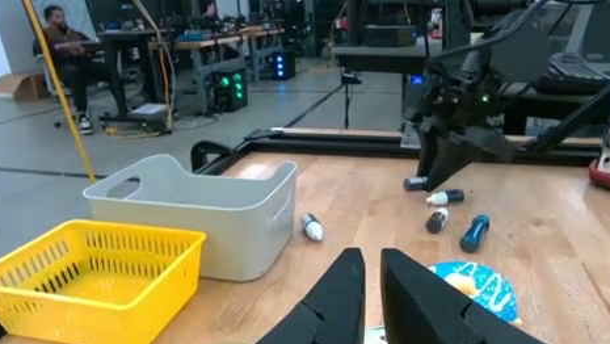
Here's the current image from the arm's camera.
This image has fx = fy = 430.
Check: pixel 291,38 nearer than 4 m to camera?
Answer:
no
Find the distance between pixel 556,91 and pixel 462,128. Report lengths in m.
Answer:
Around 0.54 m, point to point.
Pixel 175,19 — depth? Report lengths in m.
Answer:
Looks like 4.04 m.
Distance of pixel 556,91 from the lens? Report lengths in m.
Answer:
About 0.89 m from the camera.
hey which is further back, pixel 46,183 or pixel 537,225
Answer:
I'd go with pixel 46,183.
Where along the depth axis is pixel 462,128, counting from the camera? Report lengths in m.
Answer:
0.50 m.
Let me know the depth of pixel 5,16. Report lengths in m.
Answer:
I'd say 5.17 m.
